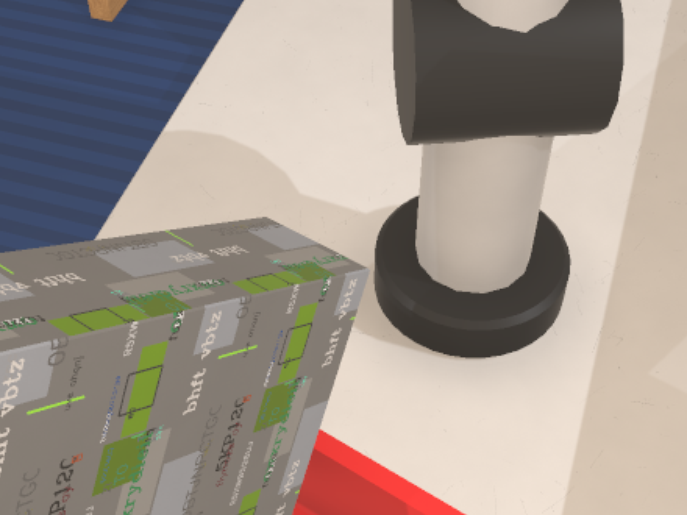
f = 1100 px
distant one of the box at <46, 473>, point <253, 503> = point <253, 503>
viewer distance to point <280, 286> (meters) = 0.43
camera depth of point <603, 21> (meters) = 0.52
